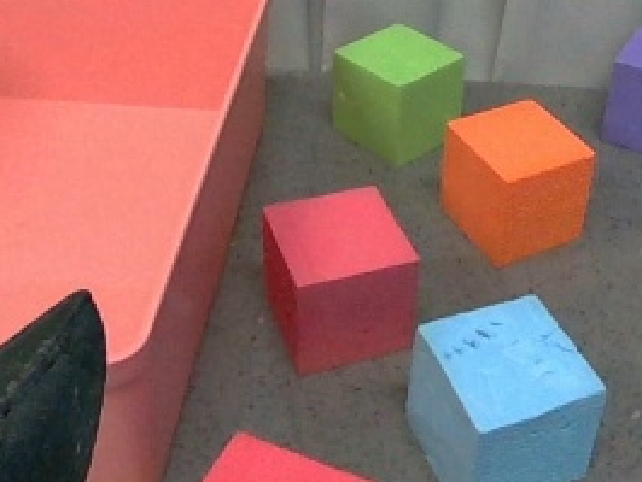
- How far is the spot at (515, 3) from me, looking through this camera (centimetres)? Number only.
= 64.8
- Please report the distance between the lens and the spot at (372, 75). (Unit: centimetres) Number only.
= 58.6
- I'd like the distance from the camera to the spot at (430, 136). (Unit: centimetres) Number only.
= 61.6
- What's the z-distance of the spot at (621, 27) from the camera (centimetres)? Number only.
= 65.0
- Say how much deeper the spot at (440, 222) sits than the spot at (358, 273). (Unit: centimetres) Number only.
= 12.5
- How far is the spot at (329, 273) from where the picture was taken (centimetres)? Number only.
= 44.2
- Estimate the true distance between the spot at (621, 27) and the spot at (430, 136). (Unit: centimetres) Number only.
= 16.5
